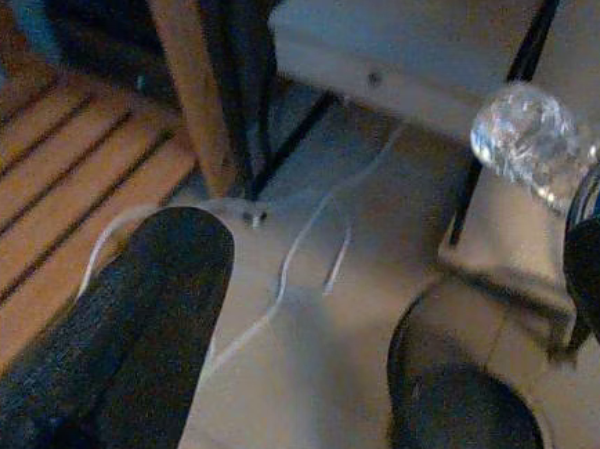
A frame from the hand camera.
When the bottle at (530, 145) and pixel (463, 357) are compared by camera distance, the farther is pixel (463, 357).
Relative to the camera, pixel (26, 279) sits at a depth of 80.3 cm.
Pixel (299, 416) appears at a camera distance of 80.7 cm.
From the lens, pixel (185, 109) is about 77.4 cm away.
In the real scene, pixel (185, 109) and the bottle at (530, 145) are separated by 54.8 cm, point to point.
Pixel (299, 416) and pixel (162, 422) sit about 76.8 cm from each other.
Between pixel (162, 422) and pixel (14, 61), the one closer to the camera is pixel (162, 422).
